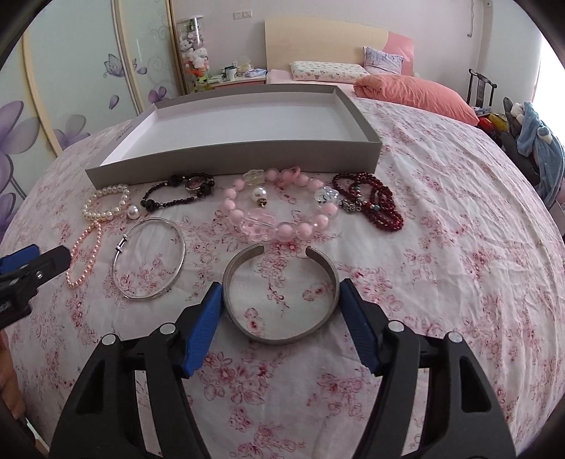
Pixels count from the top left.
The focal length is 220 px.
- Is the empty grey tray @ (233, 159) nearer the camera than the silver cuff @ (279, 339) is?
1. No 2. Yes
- 1.
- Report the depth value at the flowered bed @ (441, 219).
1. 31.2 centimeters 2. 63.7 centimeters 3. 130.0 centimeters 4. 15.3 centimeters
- 4.
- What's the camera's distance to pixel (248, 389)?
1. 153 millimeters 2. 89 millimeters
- 2.
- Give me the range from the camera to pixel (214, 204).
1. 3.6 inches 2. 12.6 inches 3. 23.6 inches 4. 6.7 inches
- 4.
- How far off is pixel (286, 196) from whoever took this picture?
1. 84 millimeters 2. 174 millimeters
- 2.
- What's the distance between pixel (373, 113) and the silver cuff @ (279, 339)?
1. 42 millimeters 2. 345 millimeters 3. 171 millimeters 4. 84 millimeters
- 2.
